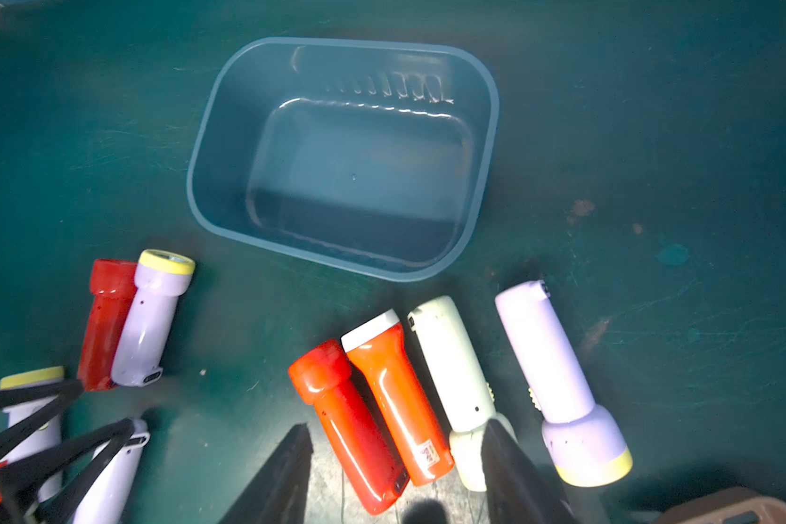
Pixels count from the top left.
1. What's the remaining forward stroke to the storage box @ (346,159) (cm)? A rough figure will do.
26 cm.
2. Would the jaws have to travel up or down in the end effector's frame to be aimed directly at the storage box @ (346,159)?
Up.
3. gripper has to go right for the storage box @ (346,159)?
Nope
